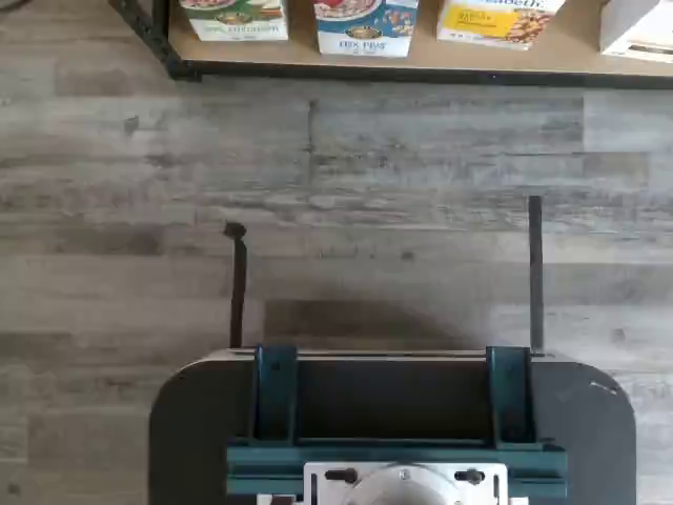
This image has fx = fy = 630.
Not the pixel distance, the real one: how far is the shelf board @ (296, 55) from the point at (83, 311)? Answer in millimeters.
Roughly 510 millimeters.
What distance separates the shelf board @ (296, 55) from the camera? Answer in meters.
0.911 meters, roughly.
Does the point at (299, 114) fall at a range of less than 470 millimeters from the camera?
nope
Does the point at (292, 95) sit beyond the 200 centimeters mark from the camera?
nope
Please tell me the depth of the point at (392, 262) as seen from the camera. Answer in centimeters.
It's roughly 98.2 centimeters from the lens.
